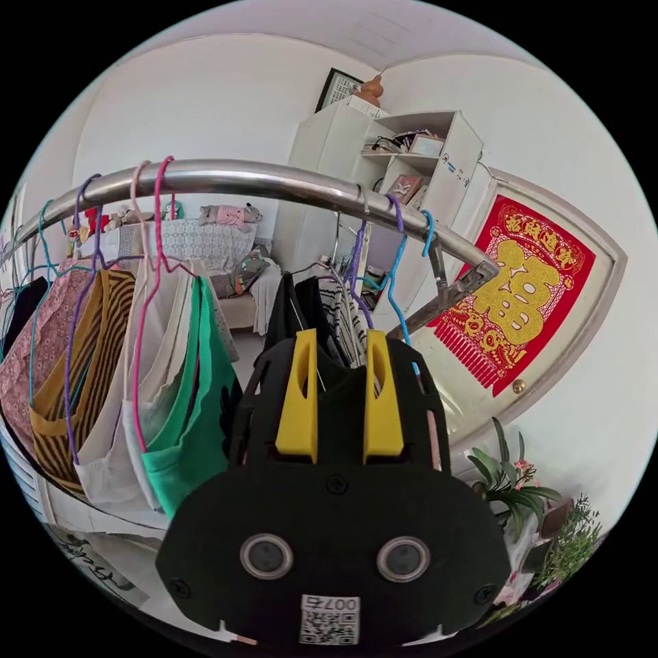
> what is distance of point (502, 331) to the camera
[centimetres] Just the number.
65.3
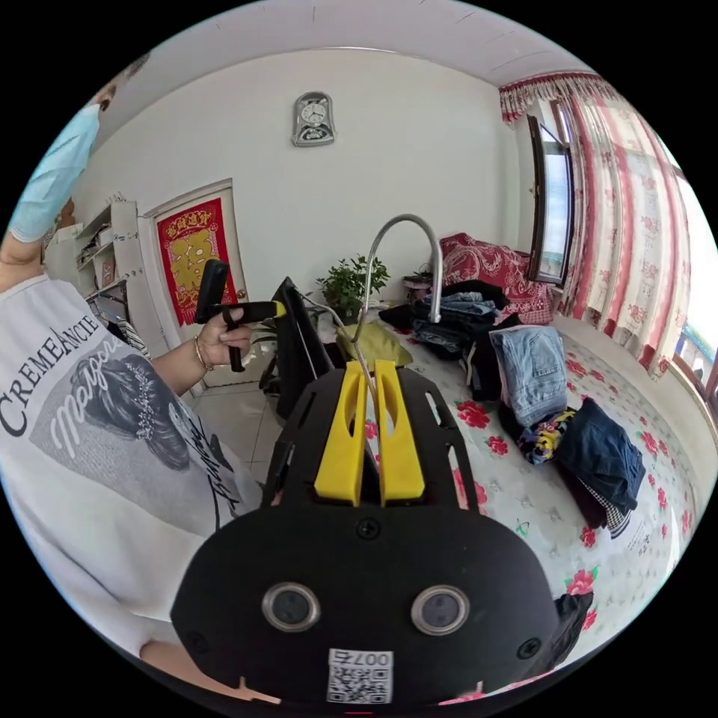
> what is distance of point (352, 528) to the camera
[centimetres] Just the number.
4.4
